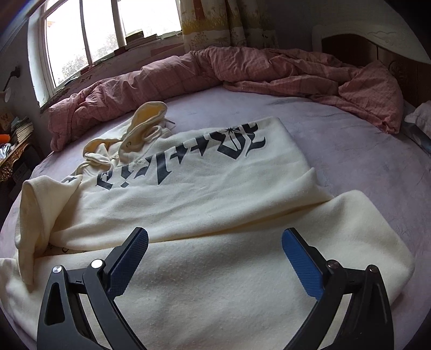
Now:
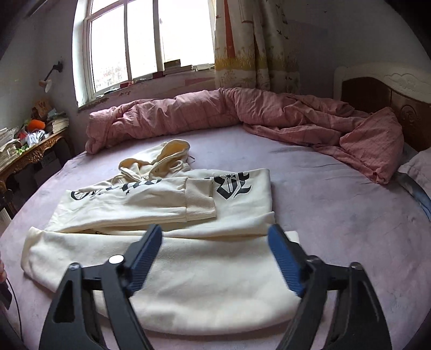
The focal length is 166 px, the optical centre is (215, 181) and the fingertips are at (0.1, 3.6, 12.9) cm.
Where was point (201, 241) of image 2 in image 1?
[224, 236]
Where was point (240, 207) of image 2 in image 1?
[261, 167]
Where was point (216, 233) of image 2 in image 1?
[245, 218]
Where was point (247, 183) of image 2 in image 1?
[258, 135]
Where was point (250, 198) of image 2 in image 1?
[272, 152]
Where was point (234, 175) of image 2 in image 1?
[237, 127]
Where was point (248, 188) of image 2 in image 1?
[262, 141]
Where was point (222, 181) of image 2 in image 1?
[222, 137]
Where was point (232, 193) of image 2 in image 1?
[241, 150]
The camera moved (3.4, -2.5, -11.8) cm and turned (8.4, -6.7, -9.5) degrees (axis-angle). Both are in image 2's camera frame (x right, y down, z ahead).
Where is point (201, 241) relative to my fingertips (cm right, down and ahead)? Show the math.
Match in image 1: (224, 236)
Lens distortion: small
Corrected for the turn = (224, 236) rotated by (-8.4, 6.7, 9.5) degrees = (233, 268)
Disparity in x = 233 - 201 = 32 px
Pixels from centre = 233 - 215 = 18 px
Depth = (focal length * move right - pixels from centre * move ahead) / disparity = (166 * 3.4 - 18 * (-11.8)) / 32 = (564.4 - (-212.4)) / 32 = 776.8 / 32 = 24.3 cm
Right of the camera ~ -2.0 cm
Down from the camera ~ 9.2 cm
From the fingertips = (right, down, depth) - fingertips = (-2.0, 9.2, 24.3) - (0.1, 3.6, 12.9) = (-2.1, 5.6, 11.4) cm
Between the fingers? no
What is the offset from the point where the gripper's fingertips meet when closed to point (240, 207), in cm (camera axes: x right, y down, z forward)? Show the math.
Match in image 1: (261, 167)
Lens distortion: small
Corrected for the turn = (261, 167) rotated by (-8.4, 6.7, 9.5) degrees = (282, 201)
Disparity in x = 282 - 240 = 42 px
Pixels from centre = 282 - 215 = 67 px
Depth = (focal length * move right - pixels from centre * move ahead) / disparity = (166 * 3.4 - 67 * (-11.8)) / 42 = (564.4 - (-790.6)) / 42 = 1355 / 42 = 32.3 cm
Right of the camera ~ 5.0 cm
Down from the camera ~ 5.3 cm
From the fingertips = (right, down, depth) - fingertips = (5.0, 5.3, 32.3) - (0.1, 3.6, 12.9) = (4.9, 1.7, 19.4) cm
Between the fingers? no
